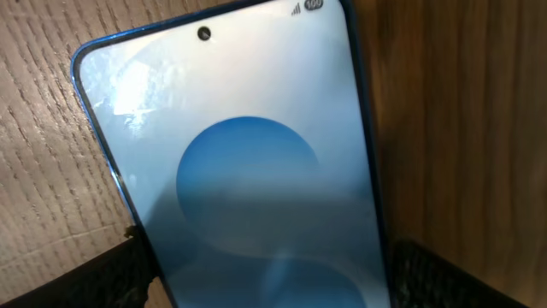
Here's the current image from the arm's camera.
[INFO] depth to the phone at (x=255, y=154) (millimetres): 80
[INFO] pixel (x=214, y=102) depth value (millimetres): 75
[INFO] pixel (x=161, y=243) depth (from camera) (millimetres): 88
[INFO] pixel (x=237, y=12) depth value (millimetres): 69
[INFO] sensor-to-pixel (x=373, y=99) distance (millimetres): 84
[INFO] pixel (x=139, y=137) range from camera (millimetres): 78
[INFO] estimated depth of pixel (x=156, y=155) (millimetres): 80
